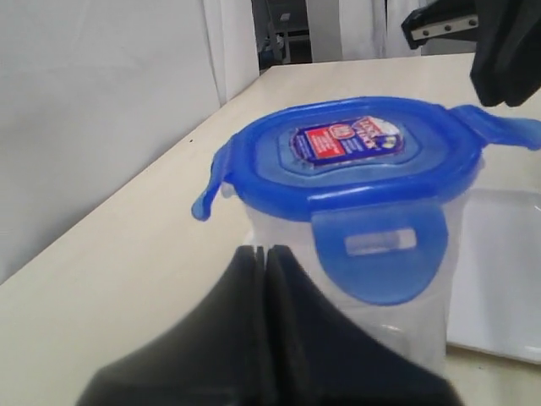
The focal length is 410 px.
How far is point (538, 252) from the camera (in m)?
0.32
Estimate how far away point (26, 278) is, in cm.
39.6
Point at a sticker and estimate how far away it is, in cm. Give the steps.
Position in the image: (367, 137)
Endpoints: (292, 149), (399, 132)
Size in the image = sqrt((399 - 292)**2 + (149 - 132)**2) = 108 px
True size ~ 3.7 cm
Depth = focal length * true size / size in the image = 410 * 3.7 / 108 = 14.0 cm
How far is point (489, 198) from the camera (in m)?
0.39
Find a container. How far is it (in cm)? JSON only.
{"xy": [357, 182], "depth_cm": 11.9}
